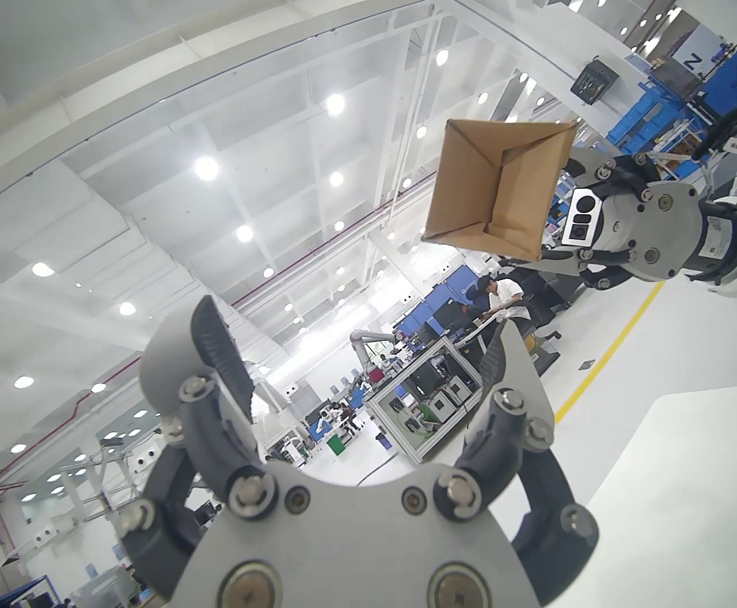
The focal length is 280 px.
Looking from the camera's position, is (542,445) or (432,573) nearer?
(432,573)

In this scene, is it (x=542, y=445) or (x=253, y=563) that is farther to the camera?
(x=542, y=445)

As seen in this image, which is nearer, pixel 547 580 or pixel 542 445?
pixel 547 580

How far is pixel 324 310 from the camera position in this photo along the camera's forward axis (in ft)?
25.880

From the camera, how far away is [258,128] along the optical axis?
345.5 cm

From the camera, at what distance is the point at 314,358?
24.397 ft

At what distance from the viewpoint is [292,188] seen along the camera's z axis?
4766 mm

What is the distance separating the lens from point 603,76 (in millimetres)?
2038

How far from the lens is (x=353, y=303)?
779.7cm

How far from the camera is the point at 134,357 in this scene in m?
4.955

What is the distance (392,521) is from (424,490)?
0.011 metres

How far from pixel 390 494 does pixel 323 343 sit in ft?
24.809

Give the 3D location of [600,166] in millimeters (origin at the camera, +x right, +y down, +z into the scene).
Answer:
(188, -111, 203)

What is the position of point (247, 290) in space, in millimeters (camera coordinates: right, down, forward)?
(-2414, -373, 5871)

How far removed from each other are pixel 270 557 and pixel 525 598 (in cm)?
5.4

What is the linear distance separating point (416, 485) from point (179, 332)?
0.088m

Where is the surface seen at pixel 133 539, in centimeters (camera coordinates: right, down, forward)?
(-5.8, 5.9, 6.3)

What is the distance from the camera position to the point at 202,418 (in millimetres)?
79

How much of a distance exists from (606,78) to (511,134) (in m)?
3.146

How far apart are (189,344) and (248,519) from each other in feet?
0.184

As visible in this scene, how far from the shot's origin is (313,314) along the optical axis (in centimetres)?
784.1
